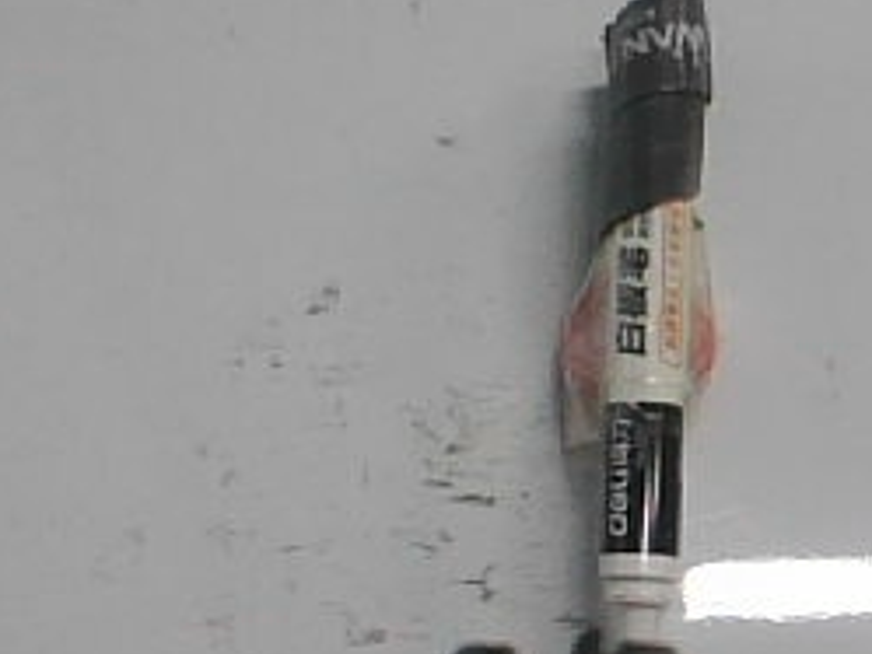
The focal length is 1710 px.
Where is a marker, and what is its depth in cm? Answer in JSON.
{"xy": [635, 340], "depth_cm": 31.7}
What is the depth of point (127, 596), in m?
0.33
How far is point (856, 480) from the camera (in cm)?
33.7
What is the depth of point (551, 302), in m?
0.34
